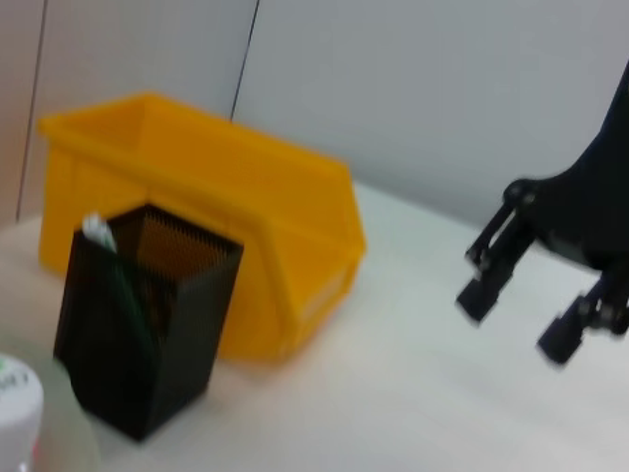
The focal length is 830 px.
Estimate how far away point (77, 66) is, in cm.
68.5
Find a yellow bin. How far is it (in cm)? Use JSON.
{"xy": [269, 194], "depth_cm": 64.7}
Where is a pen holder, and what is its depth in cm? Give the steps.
Location: (145, 306)
Edge pixels: (111, 424), (166, 213)
Size in pixels = sqrt((166 - 111)^2 + (424 - 213)^2) = 218 px
Physical size ≈ 12.6 cm
Depth = focal length * physical size / size in pixels = 830 * 12.6 / 218 = 48.0 cm
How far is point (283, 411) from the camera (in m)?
0.526
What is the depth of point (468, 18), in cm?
90.8
